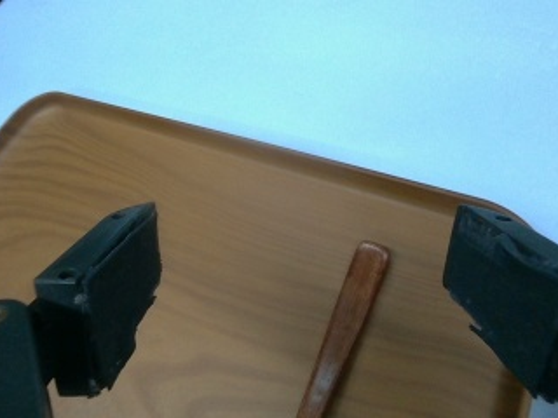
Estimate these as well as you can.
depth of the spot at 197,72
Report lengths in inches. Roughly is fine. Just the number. 12
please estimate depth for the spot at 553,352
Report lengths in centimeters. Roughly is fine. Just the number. 7
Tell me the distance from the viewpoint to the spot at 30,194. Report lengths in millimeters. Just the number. 271
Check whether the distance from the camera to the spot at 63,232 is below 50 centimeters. Yes.
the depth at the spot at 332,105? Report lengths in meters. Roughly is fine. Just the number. 0.24
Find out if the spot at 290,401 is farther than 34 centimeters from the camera No.
